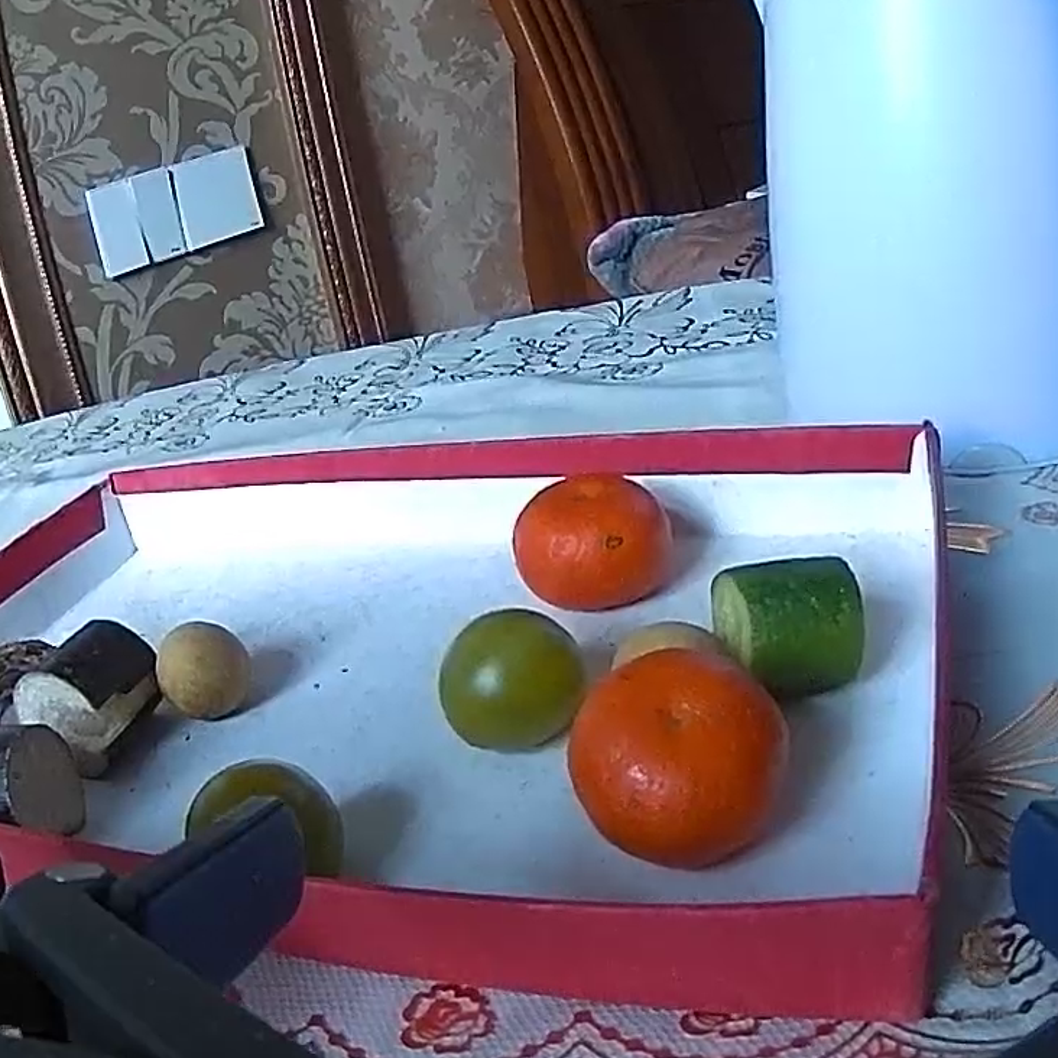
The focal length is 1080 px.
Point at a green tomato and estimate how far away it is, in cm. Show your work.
Position in the image: (515, 669)
Edge pixels: (510, 609), (510, 749)
Span in pixels = 749 - 609 = 140 px
Real span: about 3.2 cm
Depth = focal length * real span / span in pixels = 1080 * 3.2 / 140 = 24.7 cm
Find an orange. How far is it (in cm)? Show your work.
Position in the image: (675, 742)
Edge pixels: (574, 722), (781, 791)
Span in pixels = sqrt((781 - 574)^2 + (791 - 722)^2) = 218 px
Real span: about 4.2 cm
Depth = focal length * real span / span in pixels = 1080 * 4.2 / 218 = 20.8 cm
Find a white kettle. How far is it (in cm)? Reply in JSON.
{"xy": [973, 220], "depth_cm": 34.0}
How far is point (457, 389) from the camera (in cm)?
52.5
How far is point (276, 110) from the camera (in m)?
0.997
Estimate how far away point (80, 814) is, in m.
0.246
